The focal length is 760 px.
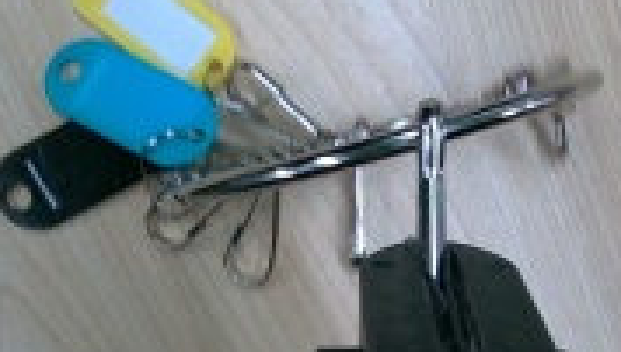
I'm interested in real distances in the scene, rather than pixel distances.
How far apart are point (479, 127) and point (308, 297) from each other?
0.064 metres

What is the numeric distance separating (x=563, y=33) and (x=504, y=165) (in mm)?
39

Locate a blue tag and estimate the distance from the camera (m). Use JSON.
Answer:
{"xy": [116, 99], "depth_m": 0.191}

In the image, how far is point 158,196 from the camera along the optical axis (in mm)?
200

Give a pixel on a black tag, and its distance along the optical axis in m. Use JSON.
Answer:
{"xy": [64, 176], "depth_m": 0.197}

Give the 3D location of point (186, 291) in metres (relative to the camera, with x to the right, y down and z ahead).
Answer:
(-0.032, 0.031, 0.200)

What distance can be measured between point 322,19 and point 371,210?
0.052 meters

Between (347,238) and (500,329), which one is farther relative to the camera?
(347,238)

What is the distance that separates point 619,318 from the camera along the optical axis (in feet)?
0.664

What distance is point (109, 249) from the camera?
20.0cm

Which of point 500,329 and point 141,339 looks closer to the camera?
point 500,329

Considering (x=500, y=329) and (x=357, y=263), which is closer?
(x=500, y=329)

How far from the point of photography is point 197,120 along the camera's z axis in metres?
0.194

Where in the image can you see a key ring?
(395, 141)

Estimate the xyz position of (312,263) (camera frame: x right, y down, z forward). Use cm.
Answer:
(0.1, 2.3, 20.1)

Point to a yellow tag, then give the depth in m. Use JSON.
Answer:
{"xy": [155, 8], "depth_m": 0.197}

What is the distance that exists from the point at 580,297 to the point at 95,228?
13.2 centimetres

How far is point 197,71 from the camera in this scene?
7.77 inches

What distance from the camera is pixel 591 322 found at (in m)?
0.202

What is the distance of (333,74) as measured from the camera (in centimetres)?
20.3

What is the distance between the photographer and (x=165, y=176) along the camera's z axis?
19.9 cm
